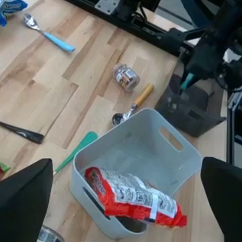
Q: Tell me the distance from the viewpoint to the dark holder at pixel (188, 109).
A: Around 516 millimeters
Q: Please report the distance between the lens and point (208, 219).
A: Around 449 millimeters
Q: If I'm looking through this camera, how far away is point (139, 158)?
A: Around 469 millimeters
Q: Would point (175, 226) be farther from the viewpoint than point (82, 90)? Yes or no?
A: No
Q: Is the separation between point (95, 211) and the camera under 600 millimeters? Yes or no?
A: Yes
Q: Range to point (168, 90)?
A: Around 517 millimeters
